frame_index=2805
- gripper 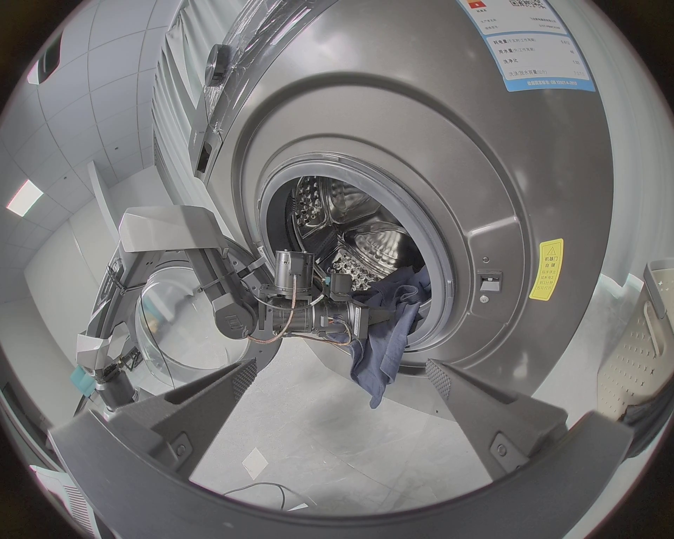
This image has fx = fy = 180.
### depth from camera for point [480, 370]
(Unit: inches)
About 7.3 in.

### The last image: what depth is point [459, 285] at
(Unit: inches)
About 6.1 in.

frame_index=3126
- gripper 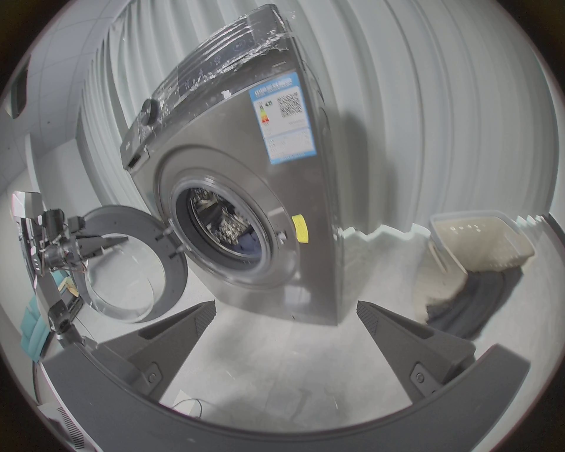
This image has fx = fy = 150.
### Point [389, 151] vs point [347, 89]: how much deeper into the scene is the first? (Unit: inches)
About 5.3 in.

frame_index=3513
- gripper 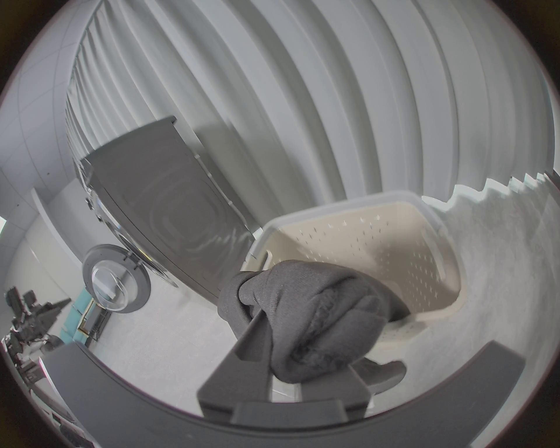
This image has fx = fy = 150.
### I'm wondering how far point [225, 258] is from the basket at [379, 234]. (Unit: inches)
About 22.4 in.

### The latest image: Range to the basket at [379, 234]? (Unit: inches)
About 13.4 in.

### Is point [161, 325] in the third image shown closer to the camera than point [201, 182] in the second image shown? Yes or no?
No.

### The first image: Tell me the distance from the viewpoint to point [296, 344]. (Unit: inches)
About 33.6 in.

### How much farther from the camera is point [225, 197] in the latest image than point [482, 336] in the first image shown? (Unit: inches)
19.9 in.

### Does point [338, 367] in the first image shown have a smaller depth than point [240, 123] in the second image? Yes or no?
No.

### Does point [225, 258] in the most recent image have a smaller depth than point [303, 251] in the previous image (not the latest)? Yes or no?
No.

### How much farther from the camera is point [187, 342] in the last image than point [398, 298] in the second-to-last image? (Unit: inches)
4.4 in.

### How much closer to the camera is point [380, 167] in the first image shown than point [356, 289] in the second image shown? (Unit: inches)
19.0 in.

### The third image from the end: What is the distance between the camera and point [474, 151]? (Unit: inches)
About 3.4 in.

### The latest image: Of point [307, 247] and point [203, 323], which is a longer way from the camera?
Point [203, 323].

